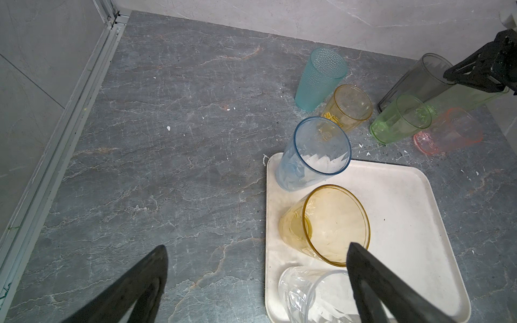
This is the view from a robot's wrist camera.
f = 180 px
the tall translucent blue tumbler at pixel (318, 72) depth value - 13.6 inches
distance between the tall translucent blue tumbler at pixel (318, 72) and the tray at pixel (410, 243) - 14.5 inches
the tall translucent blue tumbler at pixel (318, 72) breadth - 2.9 inches
